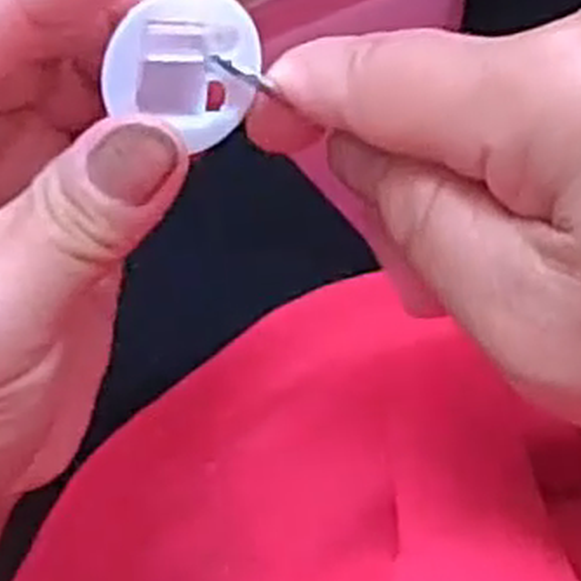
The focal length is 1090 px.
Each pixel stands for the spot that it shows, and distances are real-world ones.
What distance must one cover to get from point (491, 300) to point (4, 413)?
92 mm

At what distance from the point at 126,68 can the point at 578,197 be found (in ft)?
0.28

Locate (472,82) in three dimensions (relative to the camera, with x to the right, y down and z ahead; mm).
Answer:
(30, -34, 179)

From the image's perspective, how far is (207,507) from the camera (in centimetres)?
29.1

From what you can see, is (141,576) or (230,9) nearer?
(230,9)

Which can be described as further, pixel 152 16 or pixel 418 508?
pixel 418 508

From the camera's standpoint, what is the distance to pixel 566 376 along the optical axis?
7.14 inches

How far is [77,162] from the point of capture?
0.670ft

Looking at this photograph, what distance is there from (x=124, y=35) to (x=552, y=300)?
0.292ft

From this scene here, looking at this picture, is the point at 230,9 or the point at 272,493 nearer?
the point at 230,9

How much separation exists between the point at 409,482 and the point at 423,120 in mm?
97

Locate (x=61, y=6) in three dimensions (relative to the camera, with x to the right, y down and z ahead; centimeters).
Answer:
(-4.1, -5.1, 19.2)

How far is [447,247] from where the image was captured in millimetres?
191

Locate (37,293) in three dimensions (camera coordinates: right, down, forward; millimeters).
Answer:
(-47, 1, 201)

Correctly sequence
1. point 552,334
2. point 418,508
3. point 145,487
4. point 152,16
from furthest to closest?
point 145,487, point 418,508, point 152,16, point 552,334

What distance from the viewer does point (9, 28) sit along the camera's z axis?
19.3 centimetres

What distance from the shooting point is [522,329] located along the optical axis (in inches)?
7.18

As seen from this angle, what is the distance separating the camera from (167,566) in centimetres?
28.8

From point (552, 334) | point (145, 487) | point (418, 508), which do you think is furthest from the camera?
point (145, 487)

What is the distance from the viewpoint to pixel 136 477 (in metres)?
0.32

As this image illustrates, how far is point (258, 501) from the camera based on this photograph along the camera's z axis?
279mm

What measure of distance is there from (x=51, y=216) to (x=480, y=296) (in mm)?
80
